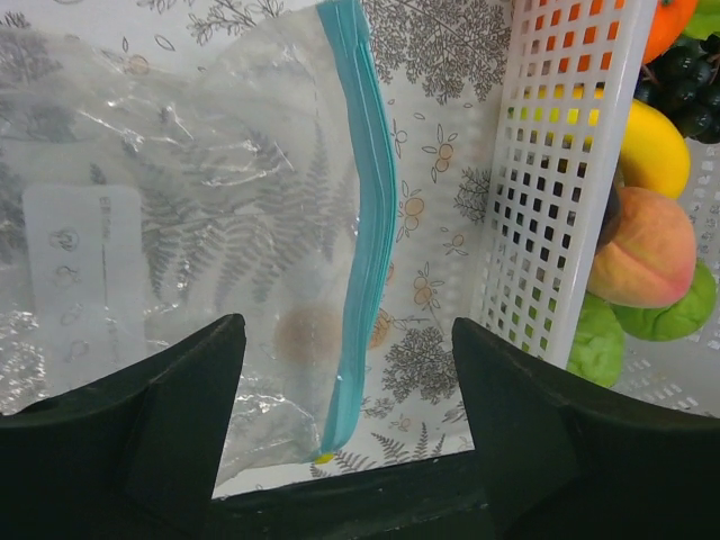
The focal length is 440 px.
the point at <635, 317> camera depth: 31 cm
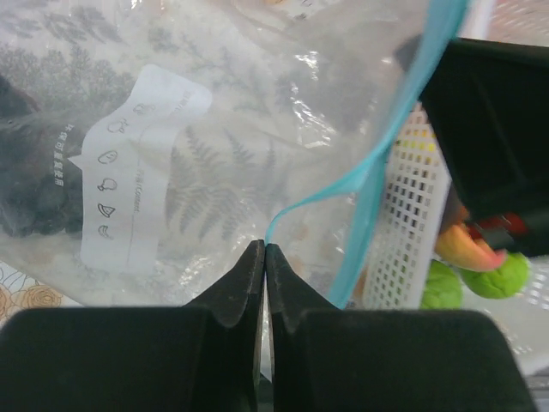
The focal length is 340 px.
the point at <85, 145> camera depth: 25 cm
